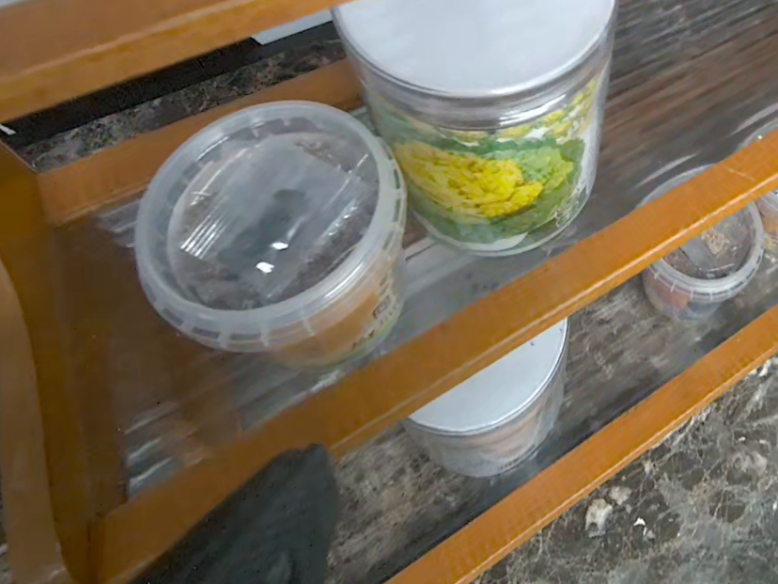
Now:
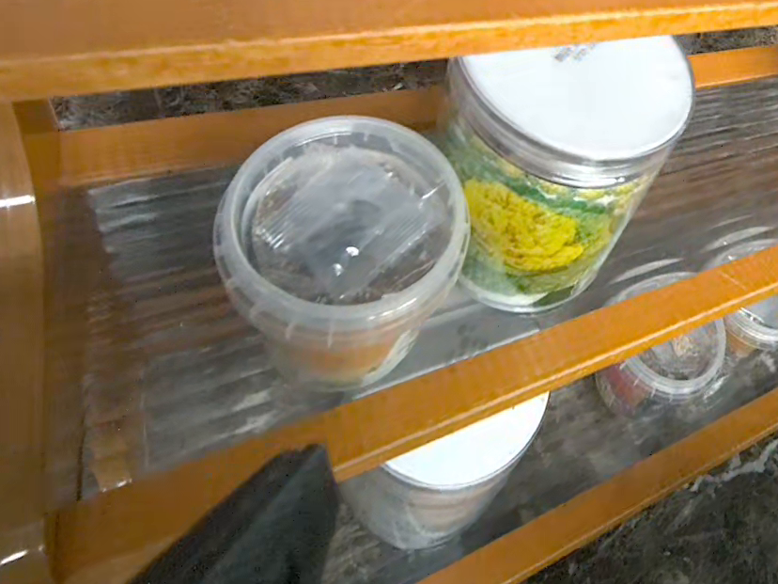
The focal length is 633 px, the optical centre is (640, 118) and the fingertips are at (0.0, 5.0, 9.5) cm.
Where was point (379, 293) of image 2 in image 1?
[310, 283]
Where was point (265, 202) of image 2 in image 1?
[192, 213]
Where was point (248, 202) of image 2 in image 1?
[172, 218]
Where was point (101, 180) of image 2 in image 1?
[87, 212]
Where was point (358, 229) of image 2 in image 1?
[284, 220]
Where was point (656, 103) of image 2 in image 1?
[576, 11]
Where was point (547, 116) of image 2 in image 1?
[441, 60]
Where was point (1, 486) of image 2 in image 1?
[22, 522]
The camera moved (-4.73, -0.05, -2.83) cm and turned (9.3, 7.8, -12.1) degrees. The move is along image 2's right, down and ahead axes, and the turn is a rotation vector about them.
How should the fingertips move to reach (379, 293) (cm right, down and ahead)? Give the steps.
Same point in image 1: (310, 283)
Lens distortion: small
Corrected for the turn = (310, 283) rotated by (-9.3, -7.8, 12.1) degrees = (126, 324)
Parallax in x = 126 − 379 = -253 px
Pixels from centre = 126 − 640 = -514 px
Depth = (focal length × move right − pixels from centre × move ahead) / parallax = (633 × (-4.73) − (-514) × (-2.83)) / (-253) = (-2994.09 − 1454.62) / (-253) = -4448.71 / (-253) = 17.6 cm
Right of the camera ≈ -7.2 cm
Down from the camera ≈ 4.5 cm
Offset = (right, down, depth) − fingertips = (-7.2, 4.5, 17.6) − (0.0, 5.0, 9.5) = (-7.2, -0.5, 8.1) cm
If I closed now, would that point be between the fingertips? no
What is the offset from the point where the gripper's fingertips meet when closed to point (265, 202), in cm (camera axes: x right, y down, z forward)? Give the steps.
Same point in image 1: (192, 213)
Lens distortion: small
Corrected for the turn = (192, 213) rotated by (-9.3, -7.8, 12.1) degrees = (9, 217)
Parallax in x = 9 − 265 = -256 px
Pixels from centre = 9 − 640 = -631 px
Depth = (focal length × move right − pixels from centre × move ahead) / parallax = (633 × (-4.73) − (-631) × (-2.83)) / (-256) = (-2994.09 − 1785.73) / (-256) = -4779.82 / (-256) = 18.7 cm
Right of the camera ≈ -11.1 cm
Down from the camera ≈ 2.3 cm
Offset = (right, down, depth) − fingertips = (-11.1, 2.3, 18.7) − (0.0, 5.0, 9.5) = (-11.1, -2.7, 9.2) cm
If I closed now, would that point be between the fingertips? no
